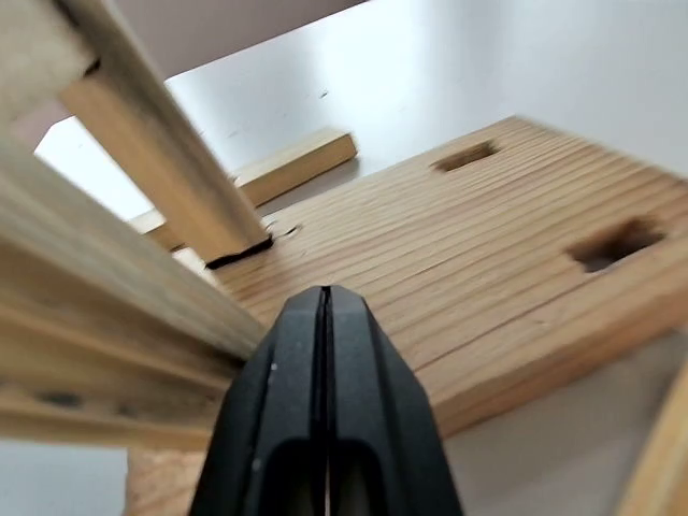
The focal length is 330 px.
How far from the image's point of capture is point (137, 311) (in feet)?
0.22

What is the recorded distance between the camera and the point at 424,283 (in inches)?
4.81

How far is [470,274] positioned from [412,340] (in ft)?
0.12

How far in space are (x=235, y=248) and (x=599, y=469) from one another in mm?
155

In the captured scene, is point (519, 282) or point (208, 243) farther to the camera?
point (208, 243)

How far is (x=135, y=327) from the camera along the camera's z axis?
2.69 inches

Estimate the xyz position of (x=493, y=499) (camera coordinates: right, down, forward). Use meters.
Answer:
(0.047, 0.065, 0.096)

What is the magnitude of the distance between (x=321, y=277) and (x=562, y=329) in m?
0.09

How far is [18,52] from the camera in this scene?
0.251ft

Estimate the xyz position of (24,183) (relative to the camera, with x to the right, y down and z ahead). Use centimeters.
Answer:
(-4.7, -1.4, 4.9)

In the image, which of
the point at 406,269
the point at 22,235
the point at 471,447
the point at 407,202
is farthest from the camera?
the point at 407,202

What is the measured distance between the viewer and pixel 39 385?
0.179 feet

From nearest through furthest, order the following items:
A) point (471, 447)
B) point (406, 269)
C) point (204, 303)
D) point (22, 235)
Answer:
point (22, 235) < point (204, 303) < point (471, 447) < point (406, 269)

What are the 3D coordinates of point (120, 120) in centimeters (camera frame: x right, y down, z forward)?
(-7.3, -5.4, 11.3)

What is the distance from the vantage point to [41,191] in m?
0.05

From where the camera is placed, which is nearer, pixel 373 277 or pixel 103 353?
pixel 103 353

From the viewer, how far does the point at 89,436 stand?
0.06m

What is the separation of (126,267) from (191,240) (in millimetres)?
93

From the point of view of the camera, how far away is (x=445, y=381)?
0.10 metres

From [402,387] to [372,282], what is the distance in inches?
2.64

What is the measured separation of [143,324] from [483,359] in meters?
0.09

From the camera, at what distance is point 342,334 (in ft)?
0.23

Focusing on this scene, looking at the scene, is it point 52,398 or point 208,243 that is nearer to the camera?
point 52,398
